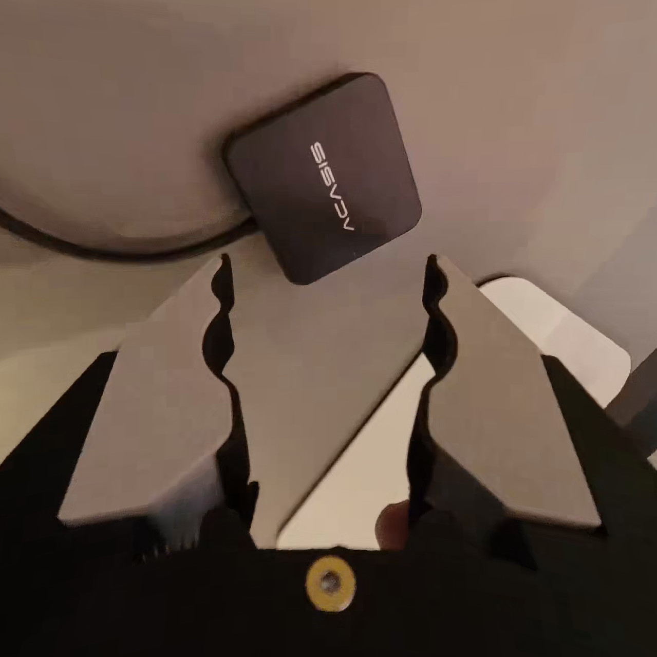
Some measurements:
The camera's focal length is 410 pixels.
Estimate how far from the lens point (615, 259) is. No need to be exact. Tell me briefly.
The range from the camera to point (615, 259) is 9 inches.

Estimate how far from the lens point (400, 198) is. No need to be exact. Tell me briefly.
The range from the camera to point (400, 198) is 6 inches.

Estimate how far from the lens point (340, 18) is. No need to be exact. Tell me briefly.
The range from the camera to point (340, 18) is 5 inches.

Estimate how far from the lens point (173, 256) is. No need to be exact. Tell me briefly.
The range from the camera to point (173, 256) is 6 inches.

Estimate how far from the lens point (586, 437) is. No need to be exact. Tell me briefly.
The range from the camera to point (586, 437) is 3 inches.

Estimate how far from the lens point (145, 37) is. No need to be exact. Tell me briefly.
The range from the camera to point (145, 37) is 5 inches.

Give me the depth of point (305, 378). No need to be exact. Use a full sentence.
The distance between the camera and point (305, 378) comes out to 8 inches.

